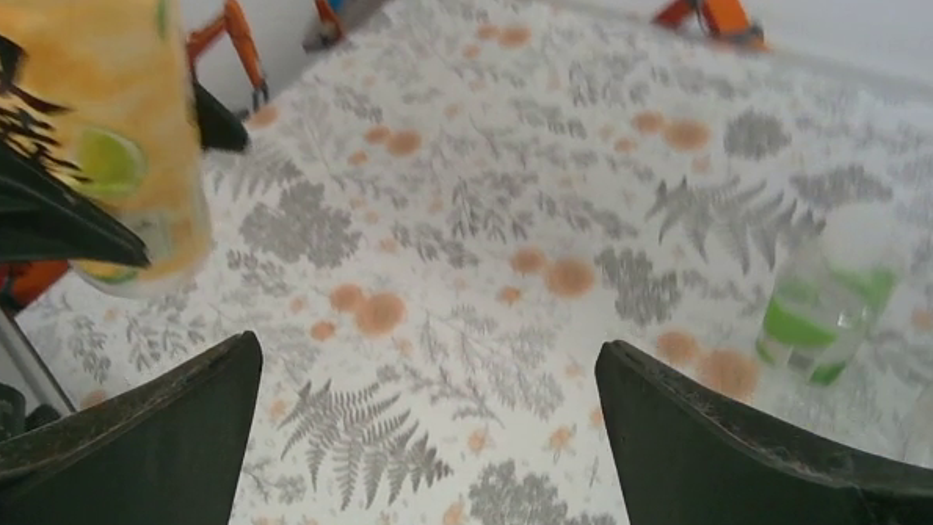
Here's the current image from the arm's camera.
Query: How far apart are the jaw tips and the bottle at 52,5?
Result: 11.8 cm.
